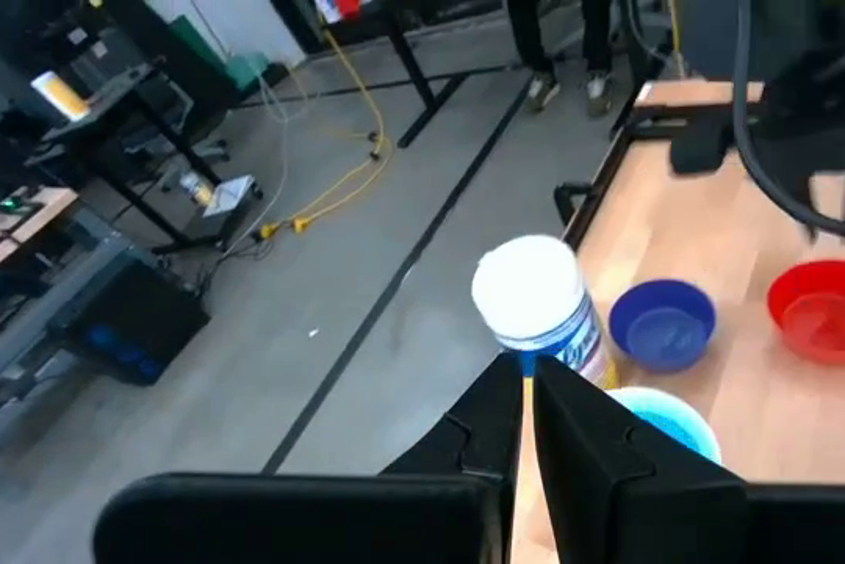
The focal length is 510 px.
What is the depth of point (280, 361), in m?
2.116
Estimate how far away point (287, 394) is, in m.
1.974
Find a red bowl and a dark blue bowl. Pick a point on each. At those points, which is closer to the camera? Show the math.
Red bowl: pixel (834, 300), depth ≈ 55.2 cm
Dark blue bowl: pixel (664, 310), depth ≈ 62.4 cm
Comparison: 55.2 < 62.4
Closer: red bowl
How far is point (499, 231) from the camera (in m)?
2.119
